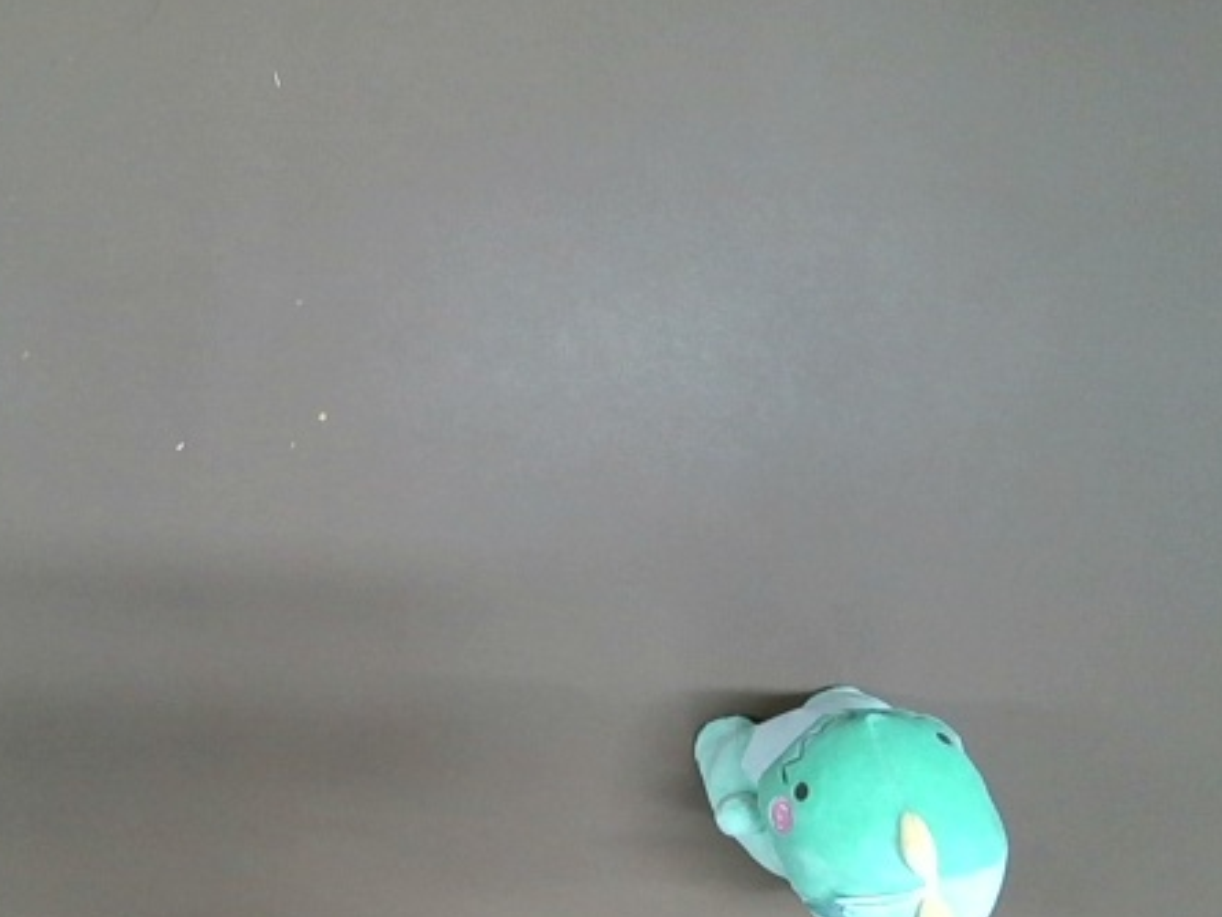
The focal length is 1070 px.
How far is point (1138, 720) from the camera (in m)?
0.617
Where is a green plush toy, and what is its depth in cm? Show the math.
Pixel: (849, 794)
Edges: (793, 884), (943, 724)
Apparent size = √((943 − 793)² + (884 − 724)²) = 219 px
Actual size ≈ 9.7 cm
Depth = focal length × actual size / apparent size = 1070 × 9.7 / 219 = 47.4 cm
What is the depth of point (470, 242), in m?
0.575
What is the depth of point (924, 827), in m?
0.437
